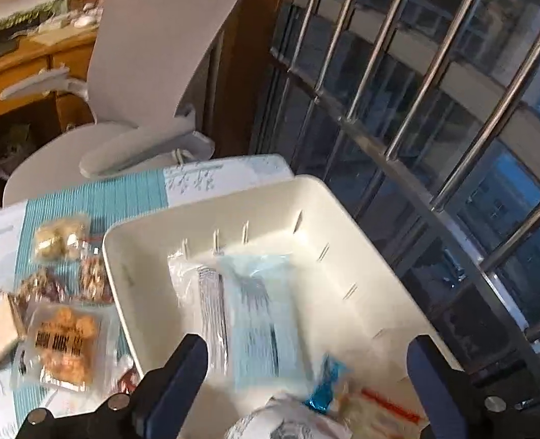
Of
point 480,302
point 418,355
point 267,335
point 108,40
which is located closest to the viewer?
point 418,355

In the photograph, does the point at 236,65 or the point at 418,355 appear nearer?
the point at 418,355

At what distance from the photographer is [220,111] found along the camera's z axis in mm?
873

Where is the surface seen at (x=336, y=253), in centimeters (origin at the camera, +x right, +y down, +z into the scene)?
(7.7, 3.9, 35.5)

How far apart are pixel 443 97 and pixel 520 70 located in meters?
0.13

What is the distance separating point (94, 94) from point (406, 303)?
917 mm

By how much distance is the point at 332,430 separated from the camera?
0.660 ft

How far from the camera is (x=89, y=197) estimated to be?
402 mm

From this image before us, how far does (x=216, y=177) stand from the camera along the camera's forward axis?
0.46 metres

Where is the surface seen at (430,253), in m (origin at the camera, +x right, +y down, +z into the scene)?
(0.247, 0.047, 0.436)

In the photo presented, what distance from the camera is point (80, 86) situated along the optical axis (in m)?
0.76

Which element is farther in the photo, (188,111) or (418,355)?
(188,111)

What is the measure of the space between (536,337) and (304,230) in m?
0.35

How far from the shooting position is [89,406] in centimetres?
22.8

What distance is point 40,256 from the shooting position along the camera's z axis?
301 millimetres

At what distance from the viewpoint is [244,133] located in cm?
92.9

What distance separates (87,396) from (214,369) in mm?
141

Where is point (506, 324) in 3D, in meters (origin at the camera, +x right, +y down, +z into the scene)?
(0.310, 0.130, 0.308)

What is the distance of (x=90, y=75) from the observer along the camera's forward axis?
722 mm

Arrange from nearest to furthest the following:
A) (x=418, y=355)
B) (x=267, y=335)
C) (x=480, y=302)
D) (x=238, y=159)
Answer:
(x=418, y=355) < (x=267, y=335) < (x=480, y=302) < (x=238, y=159)

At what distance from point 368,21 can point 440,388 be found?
0.56 metres

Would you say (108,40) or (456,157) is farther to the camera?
(108,40)

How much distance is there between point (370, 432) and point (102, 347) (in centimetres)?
25.6
